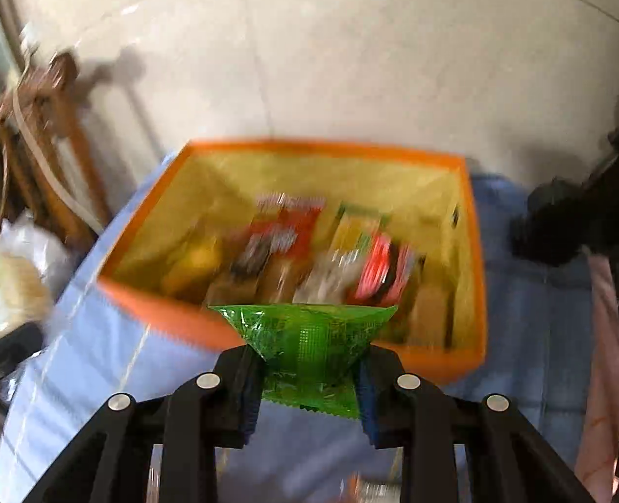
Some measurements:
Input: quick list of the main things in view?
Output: gripper, green packet, open box of packets, blue cloth
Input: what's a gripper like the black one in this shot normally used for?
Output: It's used to grasp and move objects.
Input: Which of the two, the green packet near 308,335 or the point at 144,132, is further from the camera?
Output: It's the point at 144,132.
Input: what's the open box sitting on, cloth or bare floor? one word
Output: cloth
Input: how far away is the orange box near 469,257 from the camera in this shot
Round it.
Output: Estimated at 0.22 m.
Input: Please tell me the depth of the point at 558,260 as seen from the camera. Round it.
Output: 0.30 m.
